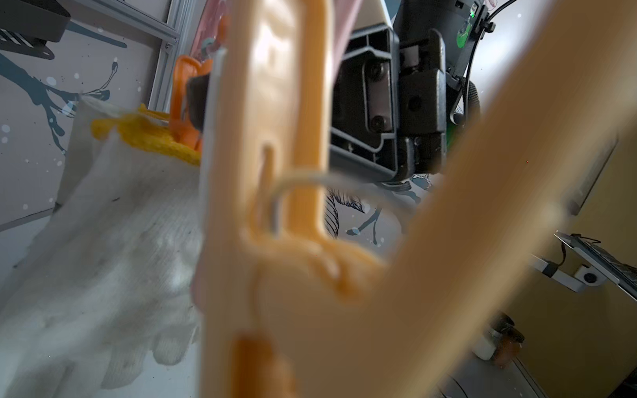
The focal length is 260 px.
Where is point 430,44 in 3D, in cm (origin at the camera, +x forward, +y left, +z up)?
(12.2, -5.2, 6.7)

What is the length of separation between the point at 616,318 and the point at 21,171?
1671mm

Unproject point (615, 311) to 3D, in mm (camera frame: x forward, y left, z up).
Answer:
(876, -976, -345)

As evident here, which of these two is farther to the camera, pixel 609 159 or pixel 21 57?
pixel 609 159

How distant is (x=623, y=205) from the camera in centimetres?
77.7

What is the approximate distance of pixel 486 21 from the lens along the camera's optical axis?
0.629 ft

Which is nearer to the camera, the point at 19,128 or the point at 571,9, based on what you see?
the point at 571,9

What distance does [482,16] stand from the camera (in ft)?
0.606

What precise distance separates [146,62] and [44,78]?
24.6 cm

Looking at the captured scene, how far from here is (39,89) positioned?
50.7 cm

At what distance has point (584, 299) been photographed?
2.851 ft

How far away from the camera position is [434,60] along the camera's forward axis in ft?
0.401

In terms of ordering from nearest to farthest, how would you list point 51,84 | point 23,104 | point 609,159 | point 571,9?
point 571,9 < point 23,104 < point 51,84 < point 609,159

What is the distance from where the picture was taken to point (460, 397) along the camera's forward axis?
0.600 metres

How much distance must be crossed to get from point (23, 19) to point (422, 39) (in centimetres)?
43.5

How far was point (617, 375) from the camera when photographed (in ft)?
3.117

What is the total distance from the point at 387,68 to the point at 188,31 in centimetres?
81.2
